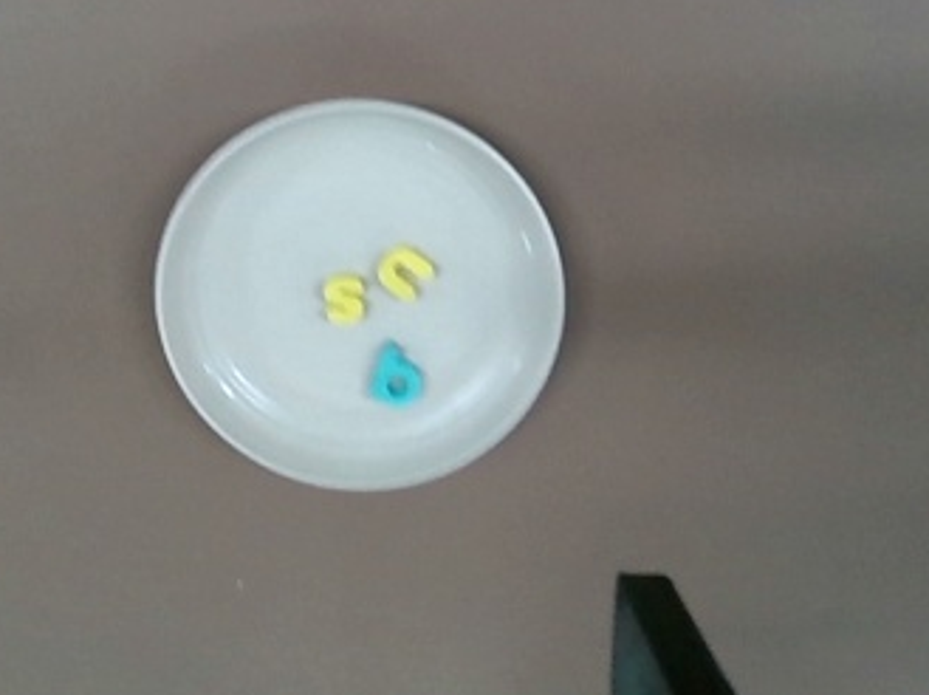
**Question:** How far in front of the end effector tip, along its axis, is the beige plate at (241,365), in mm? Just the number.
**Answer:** 391

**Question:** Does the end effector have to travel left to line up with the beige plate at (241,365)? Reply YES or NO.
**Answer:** YES

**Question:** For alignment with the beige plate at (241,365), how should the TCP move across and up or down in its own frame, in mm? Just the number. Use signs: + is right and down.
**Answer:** [-53, 71]

